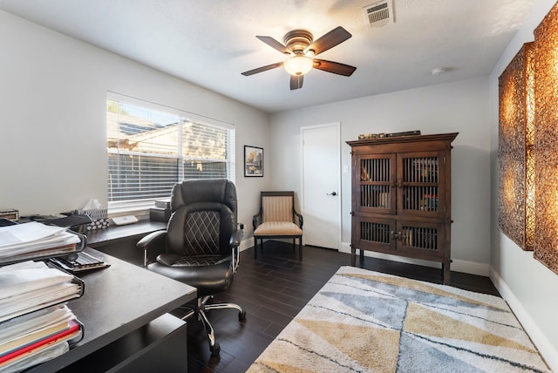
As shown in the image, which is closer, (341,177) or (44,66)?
(44,66)

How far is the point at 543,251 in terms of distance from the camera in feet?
4.86

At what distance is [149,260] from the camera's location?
2436 mm

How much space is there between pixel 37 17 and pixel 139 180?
1.56m

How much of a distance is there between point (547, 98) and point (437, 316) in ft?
5.92

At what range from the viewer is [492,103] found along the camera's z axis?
284 cm

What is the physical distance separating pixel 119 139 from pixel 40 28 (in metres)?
1.02

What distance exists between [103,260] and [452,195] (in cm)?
374

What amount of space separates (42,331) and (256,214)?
3694 millimetres

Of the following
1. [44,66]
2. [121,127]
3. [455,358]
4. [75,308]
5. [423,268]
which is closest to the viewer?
[75,308]

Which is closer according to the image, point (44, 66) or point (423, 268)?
point (44, 66)

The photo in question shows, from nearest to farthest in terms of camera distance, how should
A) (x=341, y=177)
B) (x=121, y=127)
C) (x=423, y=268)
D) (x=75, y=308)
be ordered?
(x=75, y=308)
(x=121, y=127)
(x=423, y=268)
(x=341, y=177)

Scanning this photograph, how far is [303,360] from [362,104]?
3.43 meters

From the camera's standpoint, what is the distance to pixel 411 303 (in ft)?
7.59

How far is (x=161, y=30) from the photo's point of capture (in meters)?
2.02

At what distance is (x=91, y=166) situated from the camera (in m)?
2.30

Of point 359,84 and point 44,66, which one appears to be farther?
point 359,84

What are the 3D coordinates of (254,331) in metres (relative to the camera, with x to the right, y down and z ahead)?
(-0.20, 1.18, 1.95)

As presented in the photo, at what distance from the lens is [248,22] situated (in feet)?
6.26

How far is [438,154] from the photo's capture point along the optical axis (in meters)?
2.73

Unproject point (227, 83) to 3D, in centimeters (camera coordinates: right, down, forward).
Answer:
(-66, -134, 312)

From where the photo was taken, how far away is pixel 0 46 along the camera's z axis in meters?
1.79

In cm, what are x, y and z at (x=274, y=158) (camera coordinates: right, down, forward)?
(-9, -55, 466)
